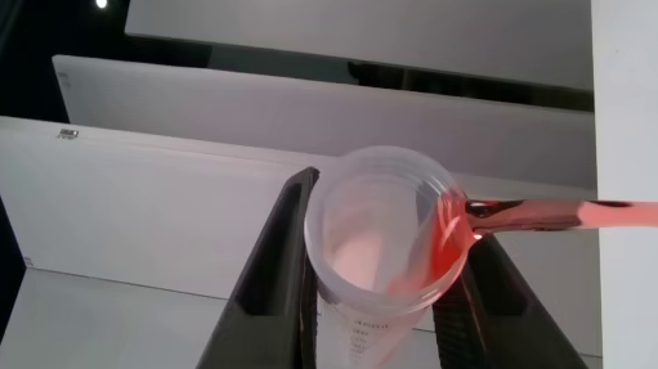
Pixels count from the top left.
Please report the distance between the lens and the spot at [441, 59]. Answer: Approximately 58.3 in
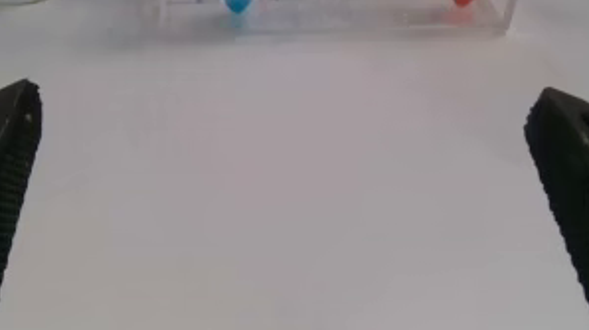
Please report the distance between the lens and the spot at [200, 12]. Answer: Approximately 16.5 in
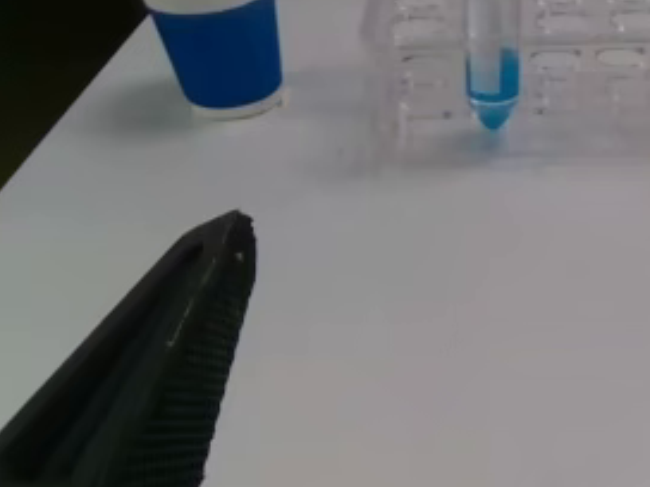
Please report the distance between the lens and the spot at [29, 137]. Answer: Approximately 84.6 in
